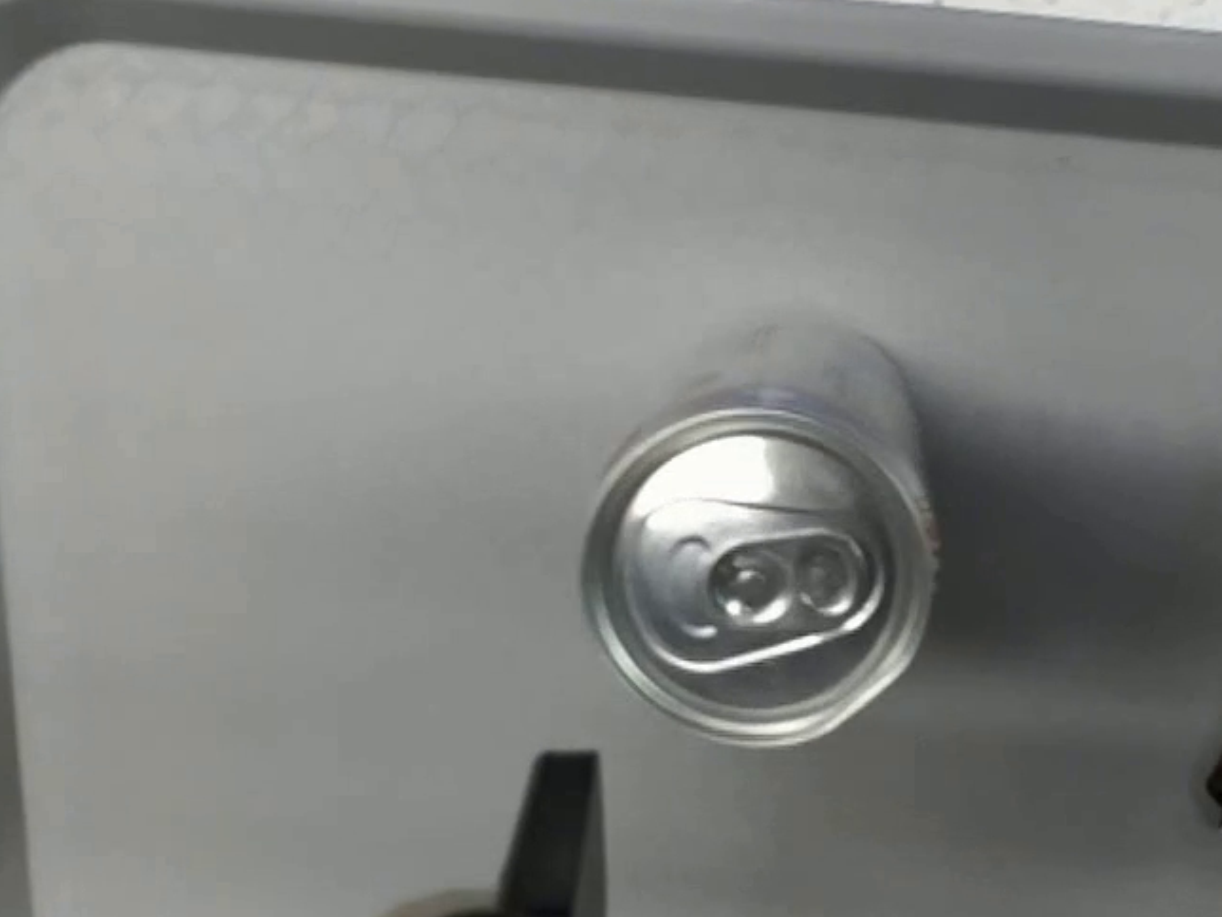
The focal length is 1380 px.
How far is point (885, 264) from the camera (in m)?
0.296
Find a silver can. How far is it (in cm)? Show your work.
Location: (765, 532)
Edge pixels: (650, 423), (910, 656)
Size in the image = sqrt((910 - 650)^2 + (656 - 423)^2) = 349 px
Actual size: about 5.3 cm
Distance = focal length * actual size / size in the image = 1380 * 5.3 / 349 = 21.0 cm
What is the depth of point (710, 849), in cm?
34.8
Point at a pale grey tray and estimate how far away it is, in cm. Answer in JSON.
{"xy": [310, 234], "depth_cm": 30.5}
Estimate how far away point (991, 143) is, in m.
0.285
